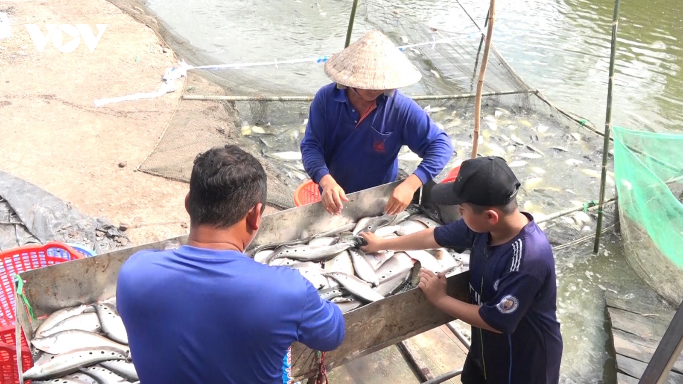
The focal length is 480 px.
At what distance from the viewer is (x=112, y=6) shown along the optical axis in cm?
1043

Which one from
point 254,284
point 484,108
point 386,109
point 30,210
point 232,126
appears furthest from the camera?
point 484,108

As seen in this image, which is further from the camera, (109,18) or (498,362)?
(109,18)

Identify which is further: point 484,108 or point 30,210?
point 484,108

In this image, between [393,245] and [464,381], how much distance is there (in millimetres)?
913

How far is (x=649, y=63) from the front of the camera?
403 inches

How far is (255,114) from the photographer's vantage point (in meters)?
6.84

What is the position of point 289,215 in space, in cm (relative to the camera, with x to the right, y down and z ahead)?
(-34, 15, 310)

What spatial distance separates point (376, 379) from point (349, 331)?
64.6 inches

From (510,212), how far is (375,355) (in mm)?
2237

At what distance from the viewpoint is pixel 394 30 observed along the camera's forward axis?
31.0ft

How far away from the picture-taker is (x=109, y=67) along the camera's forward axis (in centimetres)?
786

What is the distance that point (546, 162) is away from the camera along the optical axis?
6918 millimetres

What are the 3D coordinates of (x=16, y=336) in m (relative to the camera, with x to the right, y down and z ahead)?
(-1.49, 0.66, 2.19)

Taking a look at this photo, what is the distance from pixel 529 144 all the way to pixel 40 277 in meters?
6.65

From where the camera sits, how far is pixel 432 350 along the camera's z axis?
400 cm

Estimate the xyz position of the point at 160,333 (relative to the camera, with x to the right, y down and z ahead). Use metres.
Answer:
(-0.55, 0.43, 1.45)

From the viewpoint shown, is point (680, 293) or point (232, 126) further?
point (232, 126)

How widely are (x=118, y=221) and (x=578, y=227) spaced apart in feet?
16.8

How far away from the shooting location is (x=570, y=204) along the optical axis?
6.13 metres

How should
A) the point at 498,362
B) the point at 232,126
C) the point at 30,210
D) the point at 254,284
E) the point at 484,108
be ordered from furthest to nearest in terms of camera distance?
1. the point at 484,108
2. the point at 232,126
3. the point at 30,210
4. the point at 498,362
5. the point at 254,284

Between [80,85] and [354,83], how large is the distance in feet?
19.5

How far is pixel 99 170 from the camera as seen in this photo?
5535mm
